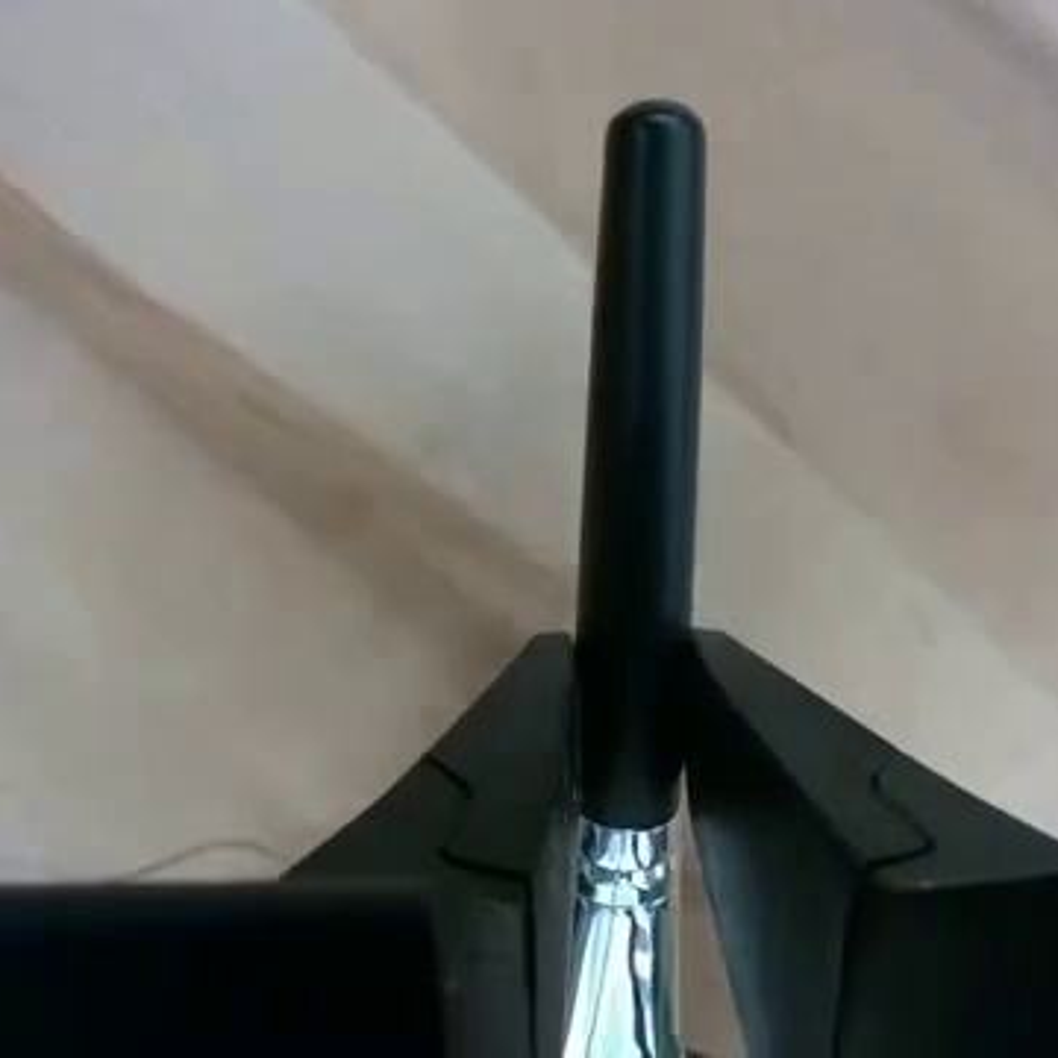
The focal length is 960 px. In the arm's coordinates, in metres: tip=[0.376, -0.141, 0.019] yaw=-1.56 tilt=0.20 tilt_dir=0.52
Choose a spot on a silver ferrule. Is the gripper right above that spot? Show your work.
Silver ferrule: pixel (621, 853)
Where the gripper would land: (652, 692)
Gap right in the picture ≈ -0.003 m
Gap up in the picture ≈ -0.015 m
Picture right, in the arm's axes = (cos(yaw), sin(yaw)) = (cos(-1.56), sin(-1.56)) = (0.011, -1.000)
Picture up, in the arm's axes = (-sin(yaw), cos(yaw)) = (1.000, 0.011)
Move = gap right × picture right + gap up × picture up = -0.003 × (0.011, -1.000) + (-0.015) × (1.000, 0.011) = (-0.015, 0.003) m
Target = tip + move = (0.376, -0.141) + (-0.015, 0.003) = (0.361, -0.138) m
Distance to move = √((-0.015)² + 0.003²) = 0.015 m
Lined up (within 0.02 m)? 0.015 < 0.02, so yes
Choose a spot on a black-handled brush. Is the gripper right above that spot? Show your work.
Black-handled brush: pixel (642, 412)
Where the gripper would land: (652, 692)
Gap right in the picture ≈ -0.002 m
Gap up in the picture ≈ 0.032 m
Picture right, in the arm's axes = (cos(yaw), sin(yaw)) = (cos(-1.56), sin(-1.56)) = (0.011, -1.000)
Picture up, in the arm's axes = (-sin(yaw), cos(yaw)) = (1.000, 0.011)
Move = gap right × picture right + gap up × picture up = -0.002 × (0.011, -1.000) + 0.032 × (1.000, 0.011) = (0.032, 0.002) m
Target = tip + move = (0.376, -0.141) + (0.032, 0.002) = (0.408, -0.139) m
Distance to move = √(0.032² + 0.002²) = 0.032 m
Lined up (within 0.02 m)? 0.032 ≥ 0.02, so no
